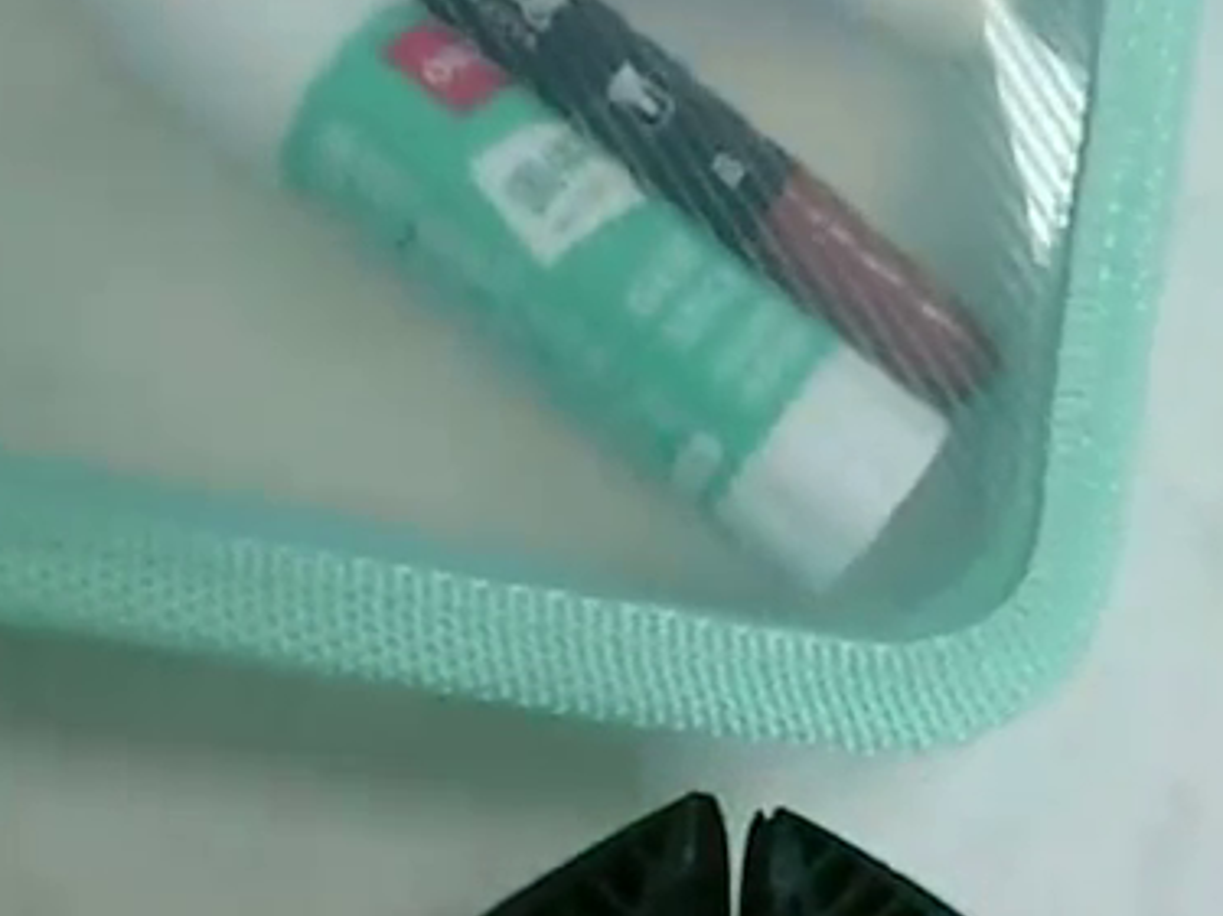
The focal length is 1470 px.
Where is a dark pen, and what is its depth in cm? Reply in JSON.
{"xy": [689, 154], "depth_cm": 15.9}
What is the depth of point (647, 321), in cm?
15.5
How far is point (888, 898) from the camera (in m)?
0.124
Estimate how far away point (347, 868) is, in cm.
16.2
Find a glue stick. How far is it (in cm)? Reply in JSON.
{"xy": [510, 236], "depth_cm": 15.4}
